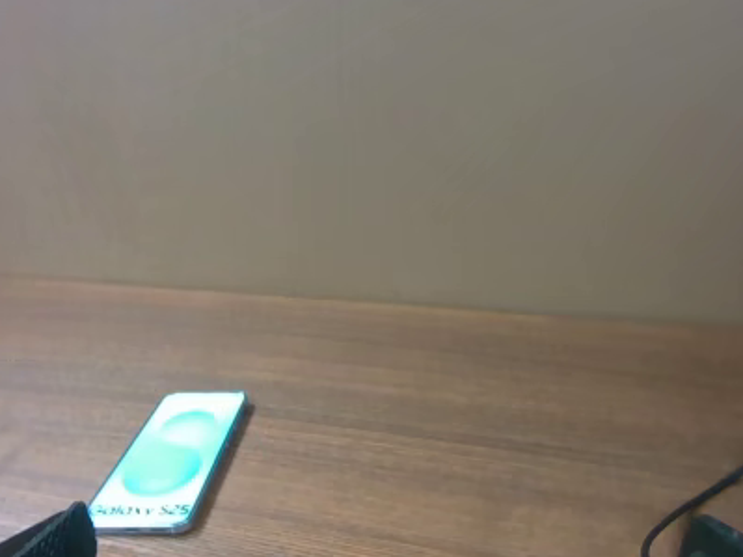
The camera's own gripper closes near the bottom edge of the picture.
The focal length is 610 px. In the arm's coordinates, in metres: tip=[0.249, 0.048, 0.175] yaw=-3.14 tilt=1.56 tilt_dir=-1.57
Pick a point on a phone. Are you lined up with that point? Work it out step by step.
Phone: pixel (146, 500)
Where the gripper would land if lowered vertically: below the picture
Offset right in the picture ≈ -0.155 m
Offset up in the picture ≈ 0.216 m
Picture right, in the arm's axes = (cos(yaw), sin(yaw)) = (cos(-3.14), sin(-3.14)) = (-1.000, -0.002)
Picture up, in the arm's axes = (-sin(yaw), cos(yaw)) = (0.002, -1.000)
Move = offset right × picture right + offset up × picture up = -0.155 × (-1.000, -0.002) + 0.216 × (0.002, -1.000) = (0.155, -0.216) m
Goal = tip + move = (0.249, 0.048) + (0.155, -0.216) = (0.404, -0.168) m
Length of the move = √(0.155² + (-0.216)²) = 0.266 m
Lined up (within 0.02 m)? 0.266 ≥ 0.02, so no
